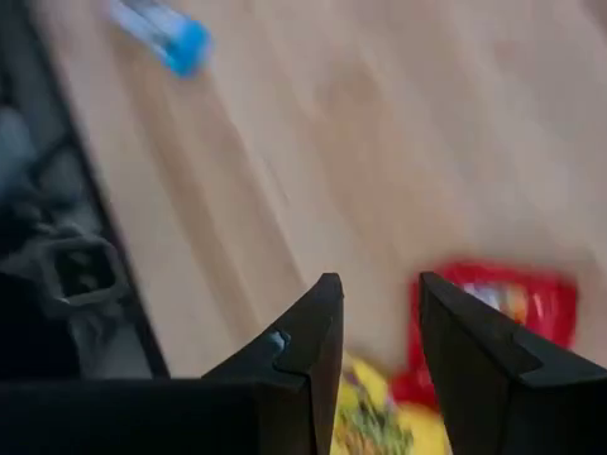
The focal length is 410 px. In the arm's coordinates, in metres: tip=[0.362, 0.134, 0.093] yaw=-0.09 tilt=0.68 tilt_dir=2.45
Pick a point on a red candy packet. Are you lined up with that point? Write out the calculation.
Red candy packet: at (519, 303)
Where the gripper would land if lowered vertically: (482, 267)
Error right in the image: about 0.016 m
Error up in the image: about -0.014 m
Image right, in the arm's axes = (cos(yaw), sin(yaw)) = (cos(-0.09), sin(-0.09)) = (0.996, -0.090)
Image up, in the arm's axes = (-sin(yaw), cos(yaw)) = (0.090, 0.996)
Move = error right * image right + error up * image up = 0.016 * (0.996, -0.090) + (-0.014) * (0.090, 0.996) = (0.015, -0.015) m
New position = tip + move = (0.362, 0.134) + (0.015, -0.015) = (0.377, 0.119) m
Length of the move = sqrt(0.015^2 + (-0.015)^2) = 0.021 m
Lined up (within 0.02 m)? 0.021 >= 0.02, so no
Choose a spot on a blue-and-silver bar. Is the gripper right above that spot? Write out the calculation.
Blue-and-silver bar: at (165, 30)
Where the gripper would land if lowered vertically: (482, 267)
Error right in the image: about -0.193 m
Error up in the image: about 0.144 m
Image right, in the arm's axes = (cos(yaw), sin(yaw)) = (cos(-0.09), sin(-0.09)) = (0.996, -0.090)
Image up, in the arm's axes = (-sin(yaw), cos(yaw)) = (0.090, 0.996)
Move = error right * image right + error up * image up = -0.193 * (0.996, -0.090) + 0.144 * (0.090, 0.996) = (-0.179, 0.161) m
New position = tip + move = (0.362, 0.134) + (-0.179, 0.161) = (0.183, 0.295) m
Length of the move = sqrt((-0.179)^2 + 0.161^2) = 0.241 m
Lined up (within 0.02 m)? 0.241 >= 0.02, so no
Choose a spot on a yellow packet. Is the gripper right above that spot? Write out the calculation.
Yellow packet: at (372, 417)
Where the gripper would land if lowered vertically: (482, 267)
Error right in the image: about -0.049 m
Error up in the image: about -0.075 m
Image right, in the arm's axes = (cos(yaw), sin(yaw)) = (cos(-0.09), sin(-0.09)) = (0.996, -0.090)
Image up, in the arm's axes = (-sin(yaw), cos(yaw)) = (0.090, 0.996)
Move = error right * image right + error up * image up = -0.049 * (0.996, -0.090) + (-0.075) * (0.090, 0.996) = (-0.056, -0.070) m
New position = tip + move = (0.362, 0.134) + (-0.056, -0.070) = (0.306, 0.064) m
Length of the move = sqrt((-0.056)^2 + (-0.070)^2) = 0.090 m
Lined up (within 0.02 m)? 0.090 >= 0.02, so no
